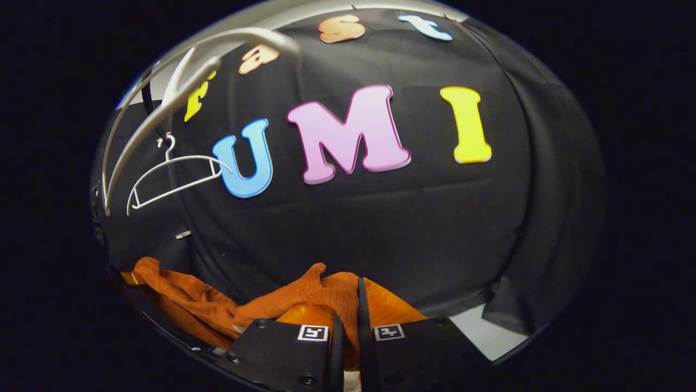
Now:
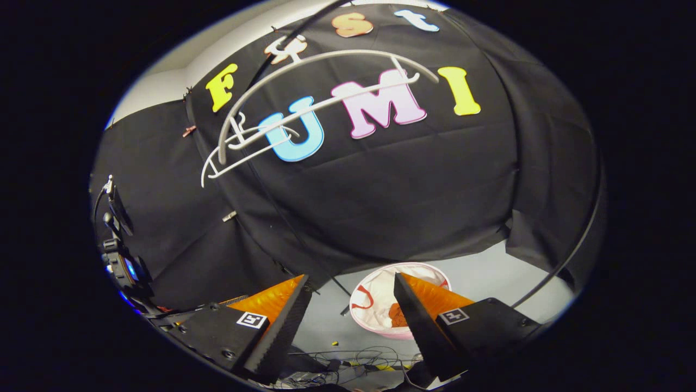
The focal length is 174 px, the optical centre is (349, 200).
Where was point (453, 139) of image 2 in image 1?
[445, 195]
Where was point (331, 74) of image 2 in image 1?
[295, 90]
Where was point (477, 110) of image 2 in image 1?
[487, 155]
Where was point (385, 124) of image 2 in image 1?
[348, 168]
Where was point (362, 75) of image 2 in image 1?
[331, 94]
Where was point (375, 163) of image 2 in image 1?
[329, 217]
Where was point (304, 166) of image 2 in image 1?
[252, 205]
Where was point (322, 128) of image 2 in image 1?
[271, 162]
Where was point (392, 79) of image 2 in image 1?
[369, 101]
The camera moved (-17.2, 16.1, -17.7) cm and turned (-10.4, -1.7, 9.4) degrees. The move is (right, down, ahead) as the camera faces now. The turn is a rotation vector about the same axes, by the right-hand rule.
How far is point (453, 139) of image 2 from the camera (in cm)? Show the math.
Match in image 1: (445, 195)
Lens distortion: too large to triangulate
Depth by eye ≈ 65.4 cm
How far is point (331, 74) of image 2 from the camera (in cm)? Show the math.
Match in image 1: (295, 90)
Lens distortion: too large to triangulate
Depth by eye ≈ 57.5 cm
